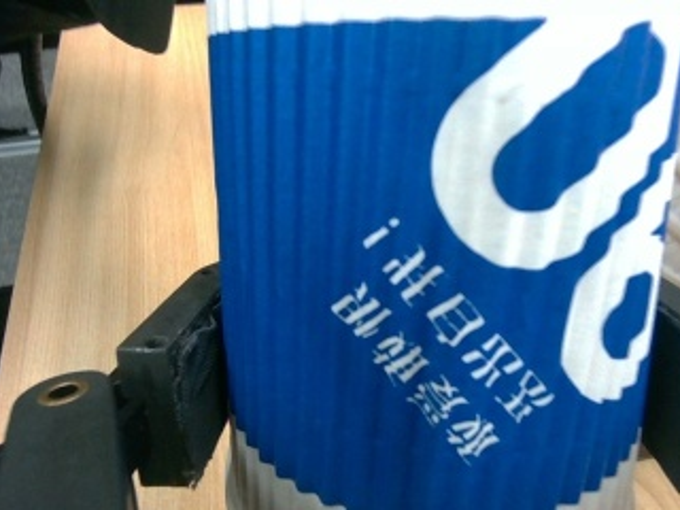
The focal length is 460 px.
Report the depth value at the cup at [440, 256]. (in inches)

Approximately 1.9 inches

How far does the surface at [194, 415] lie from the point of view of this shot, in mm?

Approximately 72 millimetres

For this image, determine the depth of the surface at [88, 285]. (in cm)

Approximately 24.0 centimetres

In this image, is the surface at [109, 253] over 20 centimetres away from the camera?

Yes

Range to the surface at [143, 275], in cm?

Approximately 24.5 centimetres

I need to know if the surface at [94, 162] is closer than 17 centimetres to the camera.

No

